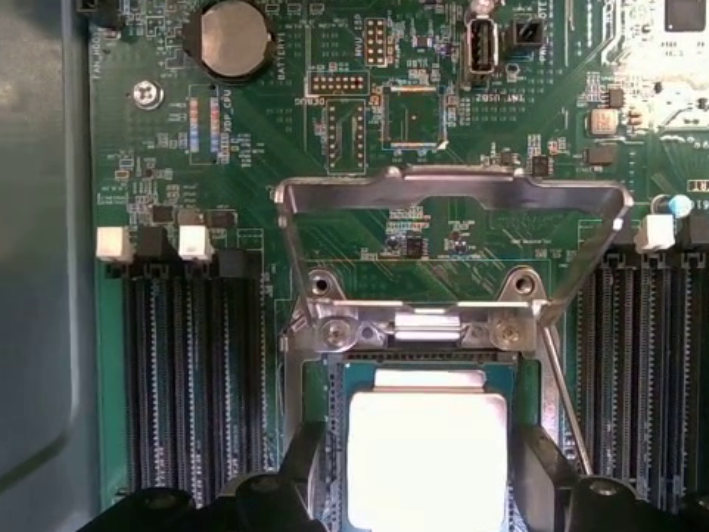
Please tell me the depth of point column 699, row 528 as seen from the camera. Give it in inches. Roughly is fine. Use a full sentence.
The distance from the camera to point column 699, row 528 is 4 inches.
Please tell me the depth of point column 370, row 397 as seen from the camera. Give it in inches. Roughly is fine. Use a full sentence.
The distance from the camera to point column 370, row 397 is 6 inches.
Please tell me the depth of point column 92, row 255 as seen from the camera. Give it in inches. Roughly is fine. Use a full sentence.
The distance from the camera to point column 92, row 255 is 6 inches.
